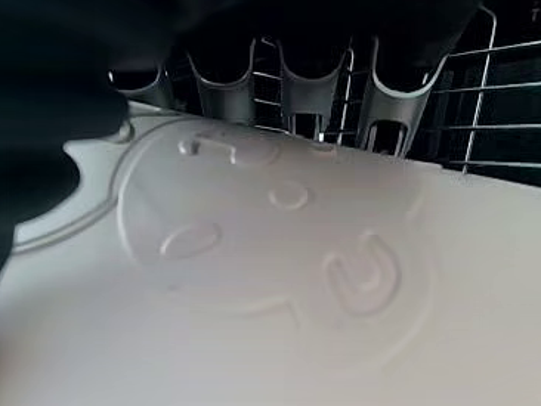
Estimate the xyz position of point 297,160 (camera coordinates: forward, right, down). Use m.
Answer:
(0.091, 0.005, -0.008)

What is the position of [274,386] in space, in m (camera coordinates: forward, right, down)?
(0.071, 0.001, 0.029)

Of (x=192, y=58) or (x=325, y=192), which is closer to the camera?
(x=325, y=192)

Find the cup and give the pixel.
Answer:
(373, 374)

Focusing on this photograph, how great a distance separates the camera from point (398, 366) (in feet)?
0.23

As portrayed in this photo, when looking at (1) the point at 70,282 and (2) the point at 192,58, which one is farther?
(2) the point at 192,58

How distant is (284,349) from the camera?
73mm

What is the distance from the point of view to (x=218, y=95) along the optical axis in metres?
0.12

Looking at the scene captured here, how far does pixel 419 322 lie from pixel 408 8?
5.2 cm

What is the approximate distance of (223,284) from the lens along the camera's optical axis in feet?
0.26

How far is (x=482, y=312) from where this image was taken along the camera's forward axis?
7.5 cm

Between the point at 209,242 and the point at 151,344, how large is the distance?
0.02 meters

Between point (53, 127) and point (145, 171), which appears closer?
point (53, 127)

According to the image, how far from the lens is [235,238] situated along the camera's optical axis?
3.29 inches

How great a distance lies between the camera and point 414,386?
70 mm

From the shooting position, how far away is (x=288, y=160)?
3.58 inches

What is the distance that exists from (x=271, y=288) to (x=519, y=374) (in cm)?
4.0

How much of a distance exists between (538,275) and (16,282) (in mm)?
90
